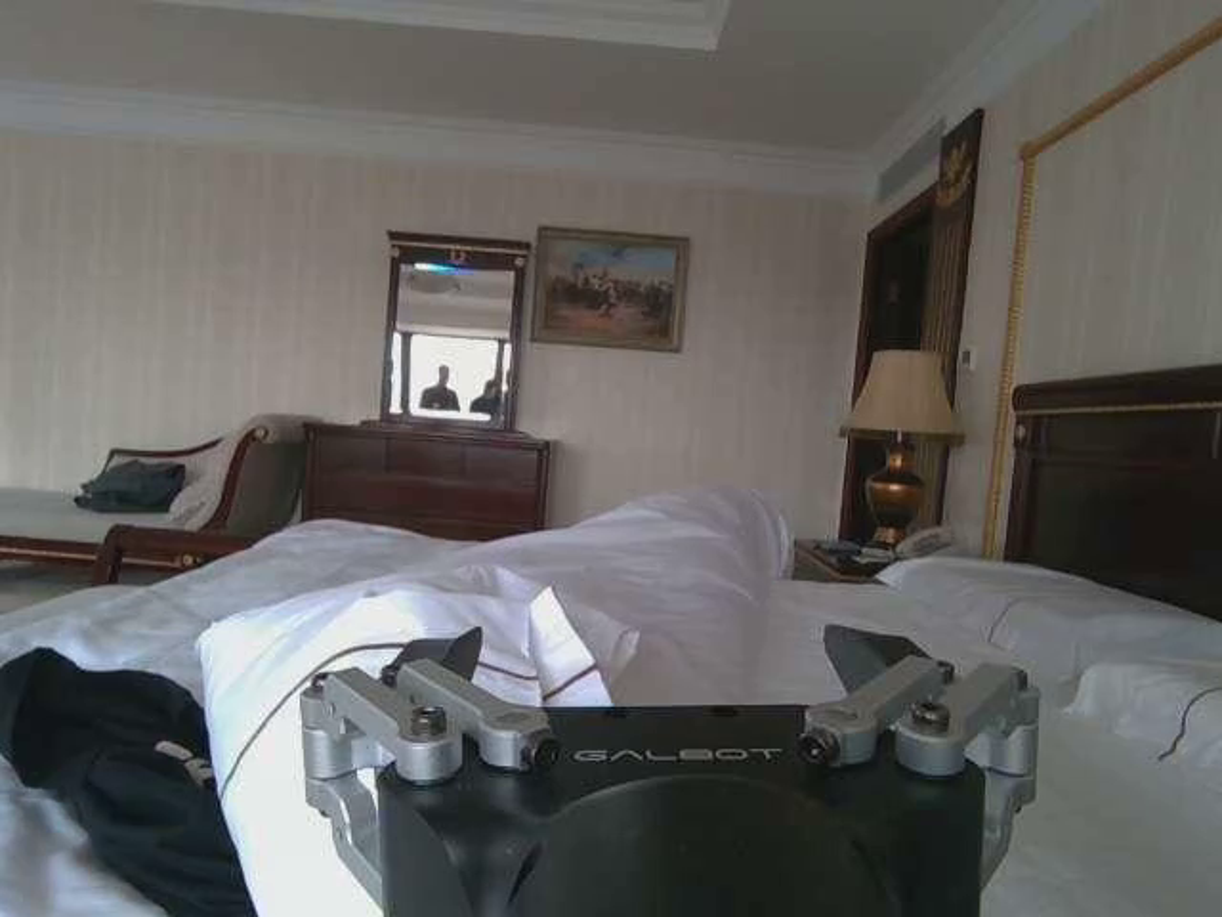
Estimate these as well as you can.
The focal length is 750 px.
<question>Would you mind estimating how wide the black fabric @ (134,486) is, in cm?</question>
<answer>24.3 cm</answer>
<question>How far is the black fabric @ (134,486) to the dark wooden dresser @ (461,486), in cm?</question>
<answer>148.9 cm</answer>
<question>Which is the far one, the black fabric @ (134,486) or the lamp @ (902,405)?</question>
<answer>the black fabric</answer>
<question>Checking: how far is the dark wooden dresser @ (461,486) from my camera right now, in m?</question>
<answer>3.546 m</answer>
